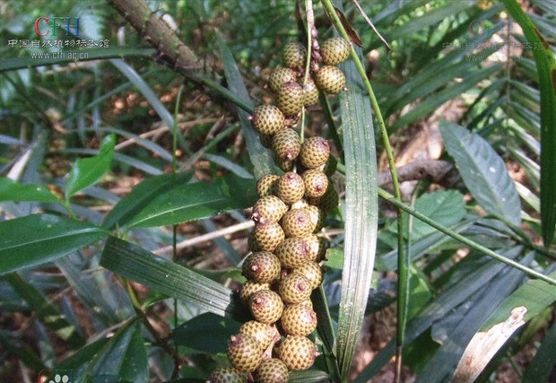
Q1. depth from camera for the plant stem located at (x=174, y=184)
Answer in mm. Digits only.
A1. 410

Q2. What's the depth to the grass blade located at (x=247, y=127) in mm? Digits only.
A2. 366

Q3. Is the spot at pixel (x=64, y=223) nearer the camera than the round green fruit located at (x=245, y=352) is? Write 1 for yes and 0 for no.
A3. 0

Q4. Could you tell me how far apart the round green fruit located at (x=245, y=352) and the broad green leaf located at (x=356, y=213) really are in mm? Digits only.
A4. 76

